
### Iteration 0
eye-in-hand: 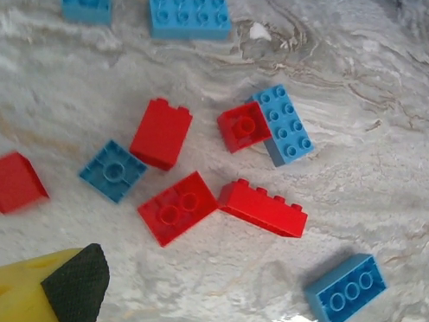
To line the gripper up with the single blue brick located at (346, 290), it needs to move 7 cm to the right.
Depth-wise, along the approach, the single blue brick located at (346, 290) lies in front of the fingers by 13 cm.
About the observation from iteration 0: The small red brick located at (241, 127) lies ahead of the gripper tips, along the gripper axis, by 18 cm.

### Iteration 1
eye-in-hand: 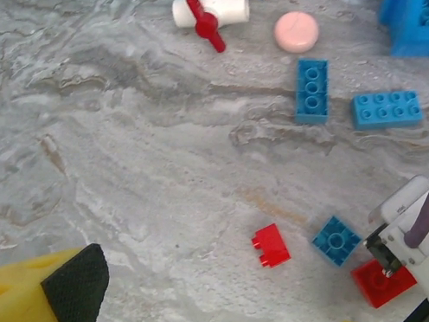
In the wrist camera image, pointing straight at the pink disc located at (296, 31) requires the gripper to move up.
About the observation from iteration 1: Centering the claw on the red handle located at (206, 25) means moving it 6 cm to the left and 3 cm up.
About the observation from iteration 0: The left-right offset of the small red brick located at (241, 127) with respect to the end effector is 2 cm to the left.
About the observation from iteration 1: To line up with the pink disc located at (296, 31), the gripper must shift right.
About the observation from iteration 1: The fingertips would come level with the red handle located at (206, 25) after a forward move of 29 cm.
